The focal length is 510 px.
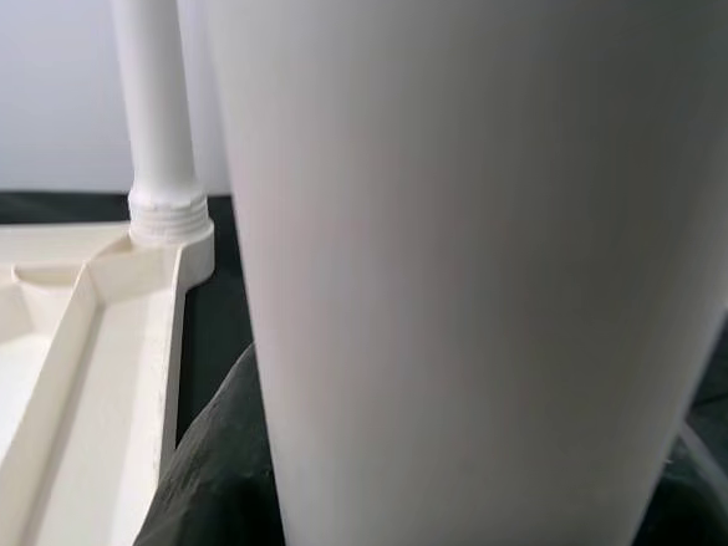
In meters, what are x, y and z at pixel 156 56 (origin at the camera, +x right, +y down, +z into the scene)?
(-0.138, -0.144, 0.333)

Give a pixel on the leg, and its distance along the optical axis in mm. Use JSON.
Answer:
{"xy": [469, 281], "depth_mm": 46}

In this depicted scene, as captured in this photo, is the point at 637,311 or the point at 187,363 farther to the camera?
the point at 187,363

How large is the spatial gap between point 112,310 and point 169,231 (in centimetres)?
6.7

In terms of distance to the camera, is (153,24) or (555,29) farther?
(153,24)

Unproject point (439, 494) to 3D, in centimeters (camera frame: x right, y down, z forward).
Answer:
(0.9, 2.5, 5.7)

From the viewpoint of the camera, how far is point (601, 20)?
0.037 metres

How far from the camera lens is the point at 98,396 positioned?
0.274 meters

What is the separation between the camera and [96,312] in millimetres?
342

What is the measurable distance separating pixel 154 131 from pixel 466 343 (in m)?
0.357

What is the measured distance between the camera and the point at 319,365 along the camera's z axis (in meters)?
0.053

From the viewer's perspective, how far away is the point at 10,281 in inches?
12.18

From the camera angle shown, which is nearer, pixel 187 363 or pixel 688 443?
pixel 688 443

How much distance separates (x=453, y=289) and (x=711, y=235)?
2.5cm

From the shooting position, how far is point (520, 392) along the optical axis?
0.165ft

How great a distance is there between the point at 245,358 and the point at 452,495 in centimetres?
3.5

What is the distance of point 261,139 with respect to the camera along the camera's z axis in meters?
0.047

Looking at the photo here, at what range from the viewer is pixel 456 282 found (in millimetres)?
46
